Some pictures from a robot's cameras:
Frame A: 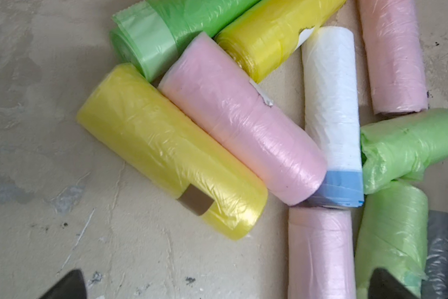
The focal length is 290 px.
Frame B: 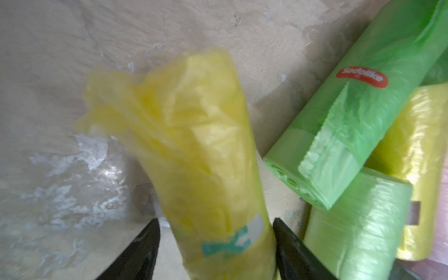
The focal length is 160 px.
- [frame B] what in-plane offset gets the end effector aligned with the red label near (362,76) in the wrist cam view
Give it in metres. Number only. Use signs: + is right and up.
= 0.085, 0.076
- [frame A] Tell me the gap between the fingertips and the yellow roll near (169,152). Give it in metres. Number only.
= 0.091
